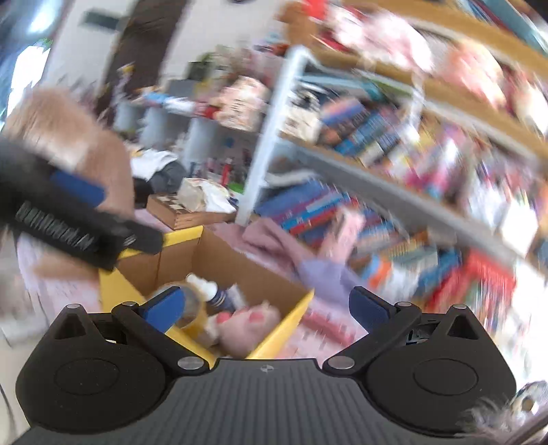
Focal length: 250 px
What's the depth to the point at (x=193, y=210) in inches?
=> 26.7
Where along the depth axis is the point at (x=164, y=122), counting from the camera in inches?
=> 47.8
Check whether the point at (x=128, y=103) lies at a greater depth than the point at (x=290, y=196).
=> yes
